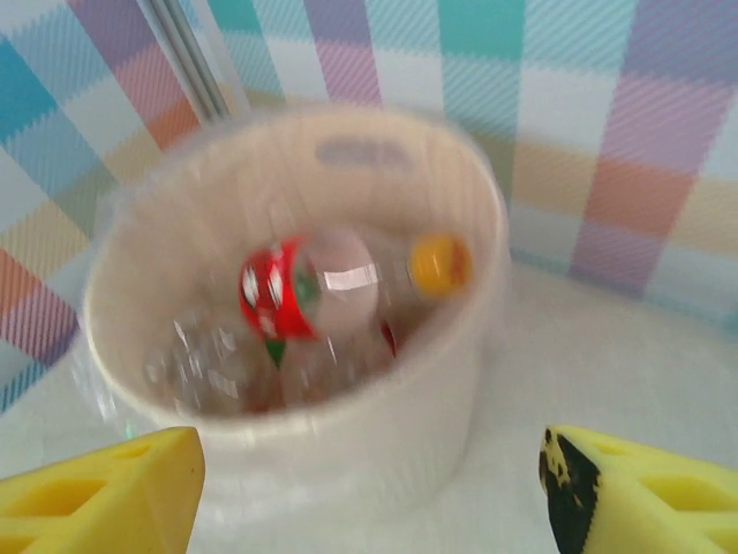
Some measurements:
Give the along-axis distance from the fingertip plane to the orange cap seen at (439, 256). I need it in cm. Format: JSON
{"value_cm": 12.9}
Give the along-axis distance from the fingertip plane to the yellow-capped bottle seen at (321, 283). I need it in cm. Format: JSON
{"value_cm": 16.3}
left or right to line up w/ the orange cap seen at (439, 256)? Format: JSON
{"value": "right"}
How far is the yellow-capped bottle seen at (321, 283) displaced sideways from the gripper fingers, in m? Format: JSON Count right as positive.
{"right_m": -0.027}
